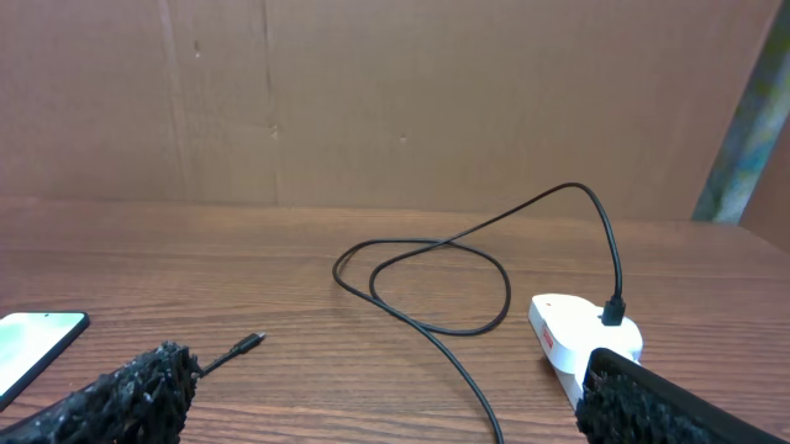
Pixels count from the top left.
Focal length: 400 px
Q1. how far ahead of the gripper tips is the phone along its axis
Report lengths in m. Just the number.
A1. 0.200

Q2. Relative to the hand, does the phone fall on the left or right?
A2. left

